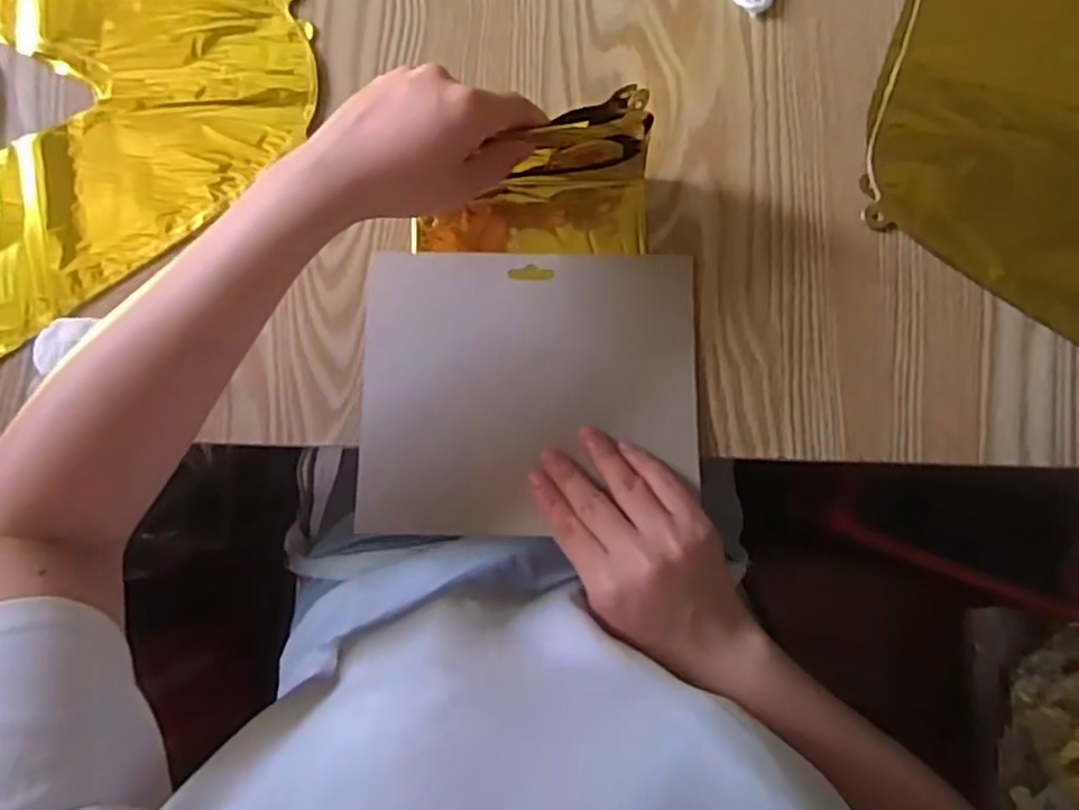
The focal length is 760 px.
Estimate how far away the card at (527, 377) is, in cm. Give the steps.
Edge pixels: (362, 393), (697, 393)
True size ~ 19.5 cm
Size in pixels = 697 - 362 = 335 px
Distance = focal length * true size / size in pixels = 760 * 19.5 / 335 = 44.2 cm
